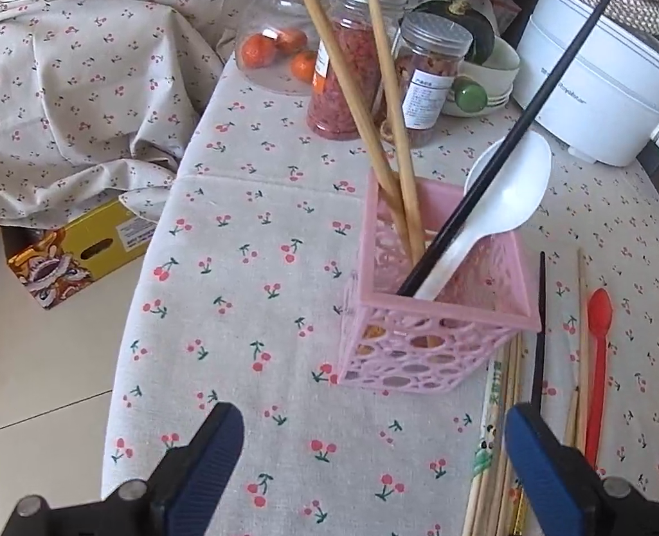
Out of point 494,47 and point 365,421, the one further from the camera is point 494,47.
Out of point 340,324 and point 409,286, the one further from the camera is point 340,324.
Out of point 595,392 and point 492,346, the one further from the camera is point 595,392.
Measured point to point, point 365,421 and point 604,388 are 18.4 cm apart.
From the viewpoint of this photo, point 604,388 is 23.1 cm away.
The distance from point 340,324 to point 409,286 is 6.9 cm.
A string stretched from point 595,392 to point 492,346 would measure 14.4 cm.
